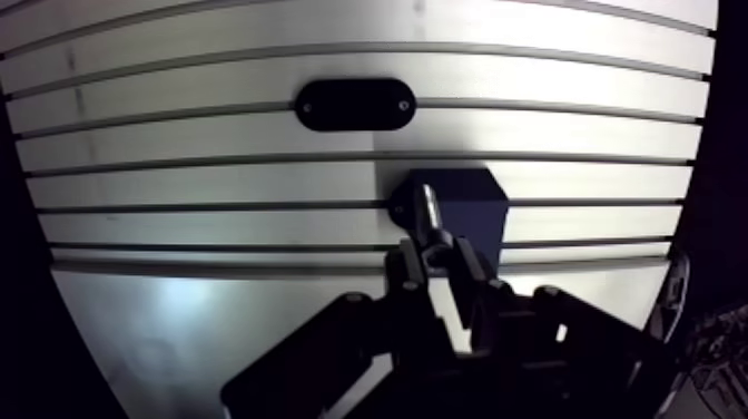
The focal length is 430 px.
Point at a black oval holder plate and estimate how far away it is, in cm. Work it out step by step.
Position in the image: (341, 104)
Edge pixels: (294, 106), (415, 103)
Size in pixels = sqrt((415 - 294)**2 + (106 - 103)**2) = 121 px
Physical size ~ 10.4 cm
Depth = focal length * physical size / size in pixels = 430 * 10.4 / 121 = 37.0 cm
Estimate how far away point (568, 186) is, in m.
0.397
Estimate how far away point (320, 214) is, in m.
0.421
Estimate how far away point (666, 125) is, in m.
0.358
